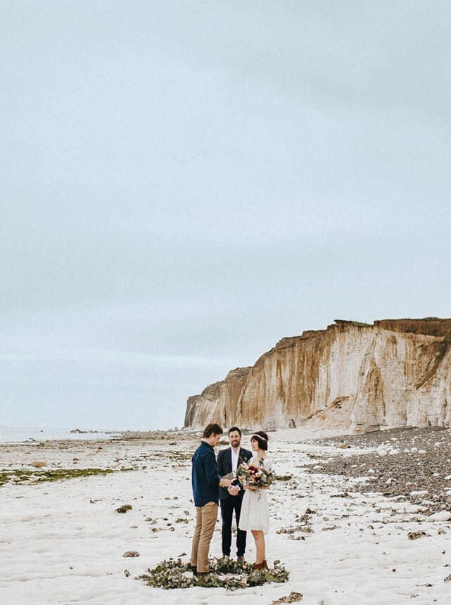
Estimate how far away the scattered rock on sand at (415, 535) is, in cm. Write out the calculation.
Endpoints: (407, 536), (426, 534)
Actual size ≈ 27.1 cm
Size in pixels = √((426 − 407)² + (536 − 534)²) = 19 px
Focal length ≈ 570 px
Depth = focal length × actual size / size in pixels = 570 × 27.1 / 19 = 813.0 cm
